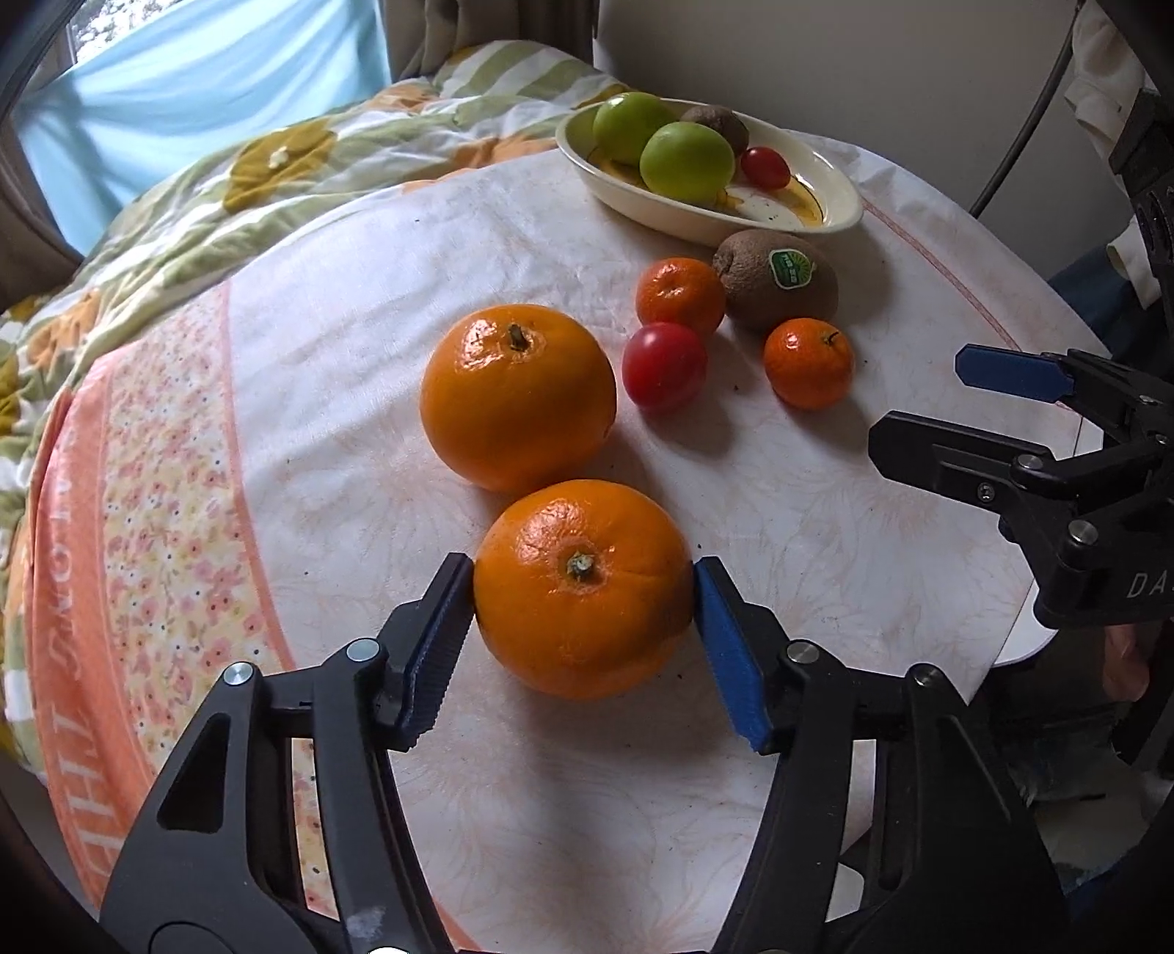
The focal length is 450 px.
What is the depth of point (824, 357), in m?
0.153
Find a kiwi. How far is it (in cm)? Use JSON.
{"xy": [778, 279], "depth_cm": 16.6}
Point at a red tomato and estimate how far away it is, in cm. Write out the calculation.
Position in the image: (665, 365)
Opposite edges: (664, 323), (664, 414)
Size in the image = 414 - 323 = 91 px
Physical size ~ 3.3 cm
Distance from the camera = focal length * physical size / size in the image = 450 * 3.3 / 91 = 16.3 cm
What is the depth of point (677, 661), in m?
0.126
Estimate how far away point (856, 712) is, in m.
0.061
